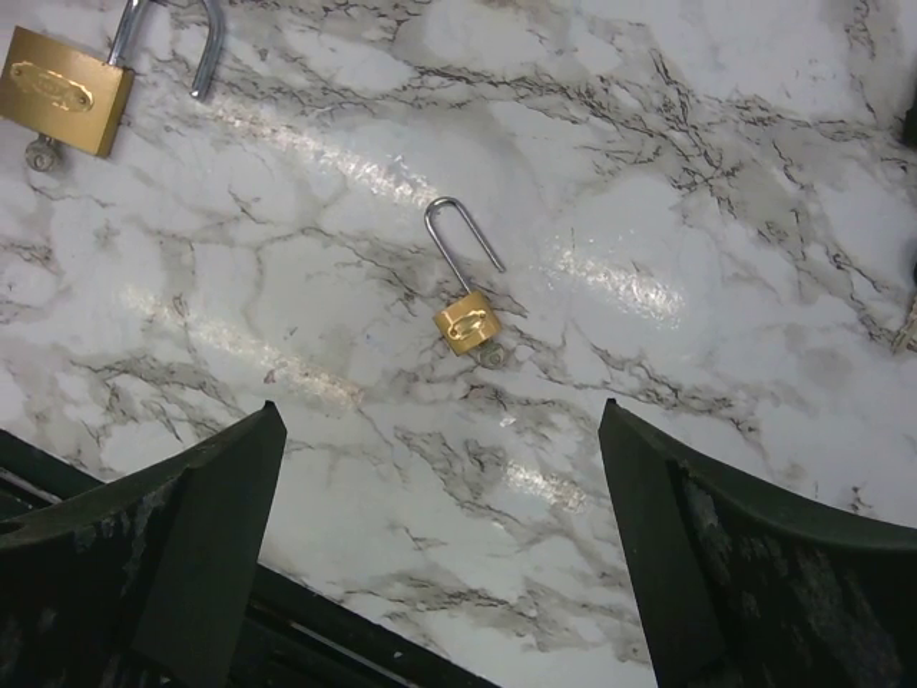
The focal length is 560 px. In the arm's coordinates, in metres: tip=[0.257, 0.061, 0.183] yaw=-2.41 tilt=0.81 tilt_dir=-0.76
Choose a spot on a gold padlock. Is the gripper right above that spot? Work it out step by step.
Gold padlock: pixel (469, 323)
Going straight down, the gripper lands at: (478, 363)
Gap right in the image ≈ -0.005 m
Gap up in the image ≈ 0.023 m
Image right, in the arm's axes = (cos(yaw), sin(yaw)) = (cos(-2.41), sin(-2.41)) = (-0.744, -0.668)
Image up, in the arm's axes = (-sin(yaw), cos(yaw)) = (0.668, -0.744)
Move = gap right × image right + gap up × image up = -0.005 × (-0.744, -0.668) + 0.023 × (0.668, -0.744) = (0.019, -0.014) m
Target = tip + move = (0.257, 0.061) + (0.019, -0.014) = (0.276, 0.047) m
Length of the move = √(0.019² + (-0.014)²) = 0.024 m
Lined up (within 0.02 m)? 0.024 ≥ 0.02, so no
